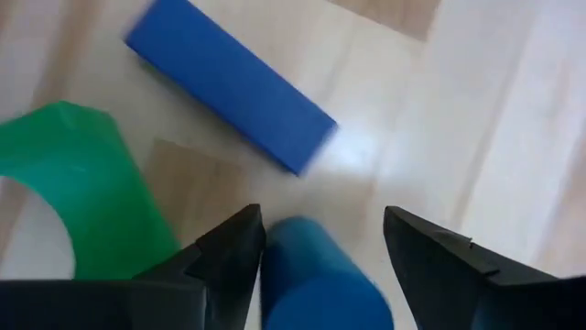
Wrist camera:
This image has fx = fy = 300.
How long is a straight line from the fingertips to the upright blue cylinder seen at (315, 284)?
approx. 48 mm
